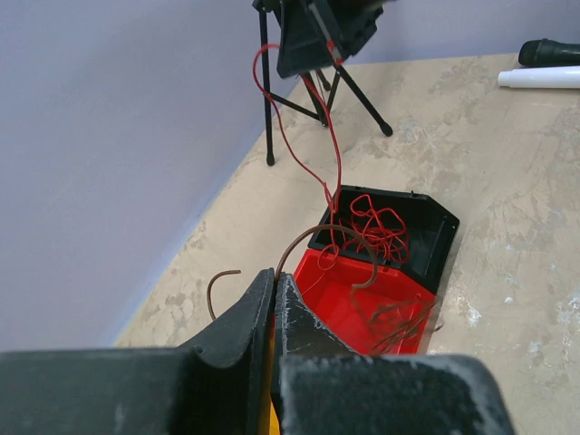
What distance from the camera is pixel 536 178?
520 mm

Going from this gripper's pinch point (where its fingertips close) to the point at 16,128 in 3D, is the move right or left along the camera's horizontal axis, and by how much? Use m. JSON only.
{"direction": "left", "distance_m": 0.411}

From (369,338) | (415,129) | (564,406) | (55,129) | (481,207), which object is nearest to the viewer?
(564,406)

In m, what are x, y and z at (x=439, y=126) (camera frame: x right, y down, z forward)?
(0.270, -0.176, 0.659)

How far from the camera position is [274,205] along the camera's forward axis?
2.339 ft

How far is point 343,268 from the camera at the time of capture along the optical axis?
491 millimetres

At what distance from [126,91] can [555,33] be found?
2.620 feet

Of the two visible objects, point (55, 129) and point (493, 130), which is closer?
point (55, 129)

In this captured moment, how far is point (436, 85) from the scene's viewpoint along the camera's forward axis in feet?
2.39

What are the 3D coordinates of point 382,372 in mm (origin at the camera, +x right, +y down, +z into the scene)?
(8, 14, 33)

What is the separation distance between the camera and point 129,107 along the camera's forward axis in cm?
64.8

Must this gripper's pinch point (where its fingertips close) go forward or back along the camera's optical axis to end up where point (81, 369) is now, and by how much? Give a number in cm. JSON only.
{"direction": "back", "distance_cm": 11.6}

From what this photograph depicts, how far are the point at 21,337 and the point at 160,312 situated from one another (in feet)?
0.71

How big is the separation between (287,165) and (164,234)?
301 millimetres

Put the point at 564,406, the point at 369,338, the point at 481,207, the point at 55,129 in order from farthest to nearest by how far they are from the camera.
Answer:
the point at 55,129 > the point at 481,207 > the point at 369,338 > the point at 564,406

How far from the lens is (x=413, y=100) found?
732 millimetres

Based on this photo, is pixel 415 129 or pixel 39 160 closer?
pixel 39 160

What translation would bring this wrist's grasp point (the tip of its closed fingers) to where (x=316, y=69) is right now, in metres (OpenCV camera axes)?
(0.027, -0.160, 0.168)

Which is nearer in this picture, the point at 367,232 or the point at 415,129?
the point at 367,232

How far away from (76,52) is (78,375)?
695 millimetres

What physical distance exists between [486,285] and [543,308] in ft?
0.22

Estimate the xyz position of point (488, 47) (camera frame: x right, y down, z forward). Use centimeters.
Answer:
(40.0, -35.9, 72.4)

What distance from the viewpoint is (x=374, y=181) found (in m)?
0.64

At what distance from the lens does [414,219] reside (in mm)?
531

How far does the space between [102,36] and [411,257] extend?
0.62 metres

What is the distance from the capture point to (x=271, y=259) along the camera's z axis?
0.63 meters

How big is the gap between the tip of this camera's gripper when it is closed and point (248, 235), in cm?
54.9
